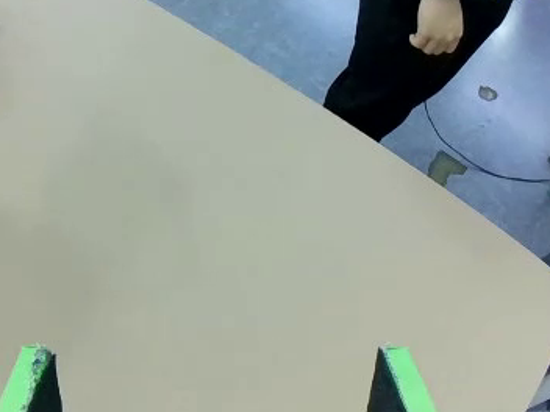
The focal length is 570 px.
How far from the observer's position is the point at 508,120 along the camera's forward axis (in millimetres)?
1935

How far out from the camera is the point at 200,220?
25.92 inches

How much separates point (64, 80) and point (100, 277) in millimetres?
314

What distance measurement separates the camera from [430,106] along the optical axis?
192.8cm

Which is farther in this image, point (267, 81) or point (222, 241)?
point (267, 81)

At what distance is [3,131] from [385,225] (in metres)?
0.513

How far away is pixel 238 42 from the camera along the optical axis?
6.710ft

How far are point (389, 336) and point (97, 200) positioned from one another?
376 mm

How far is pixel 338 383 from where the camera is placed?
0.576 metres

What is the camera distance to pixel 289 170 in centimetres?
70.8

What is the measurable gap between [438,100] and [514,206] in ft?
1.526

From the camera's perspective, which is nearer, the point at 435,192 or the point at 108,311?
the point at 108,311

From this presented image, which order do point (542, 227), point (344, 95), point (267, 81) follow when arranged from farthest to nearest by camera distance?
point (542, 227), point (344, 95), point (267, 81)

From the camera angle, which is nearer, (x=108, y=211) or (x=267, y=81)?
(x=108, y=211)

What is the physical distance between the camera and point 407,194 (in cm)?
70.9

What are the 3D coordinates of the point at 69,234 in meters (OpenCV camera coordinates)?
(-0.239, 0.034, 0.630)

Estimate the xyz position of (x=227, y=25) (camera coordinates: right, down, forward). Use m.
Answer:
(-0.172, -0.690, 2.085)

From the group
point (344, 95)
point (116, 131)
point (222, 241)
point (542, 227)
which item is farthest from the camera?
point (542, 227)

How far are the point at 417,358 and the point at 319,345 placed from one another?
0.112 metres

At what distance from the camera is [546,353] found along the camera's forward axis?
0.616 meters

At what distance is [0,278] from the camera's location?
1.938 feet

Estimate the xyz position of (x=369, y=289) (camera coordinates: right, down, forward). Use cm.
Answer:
(10.9, 9.5, 63.6)

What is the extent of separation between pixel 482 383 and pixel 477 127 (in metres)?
1.477
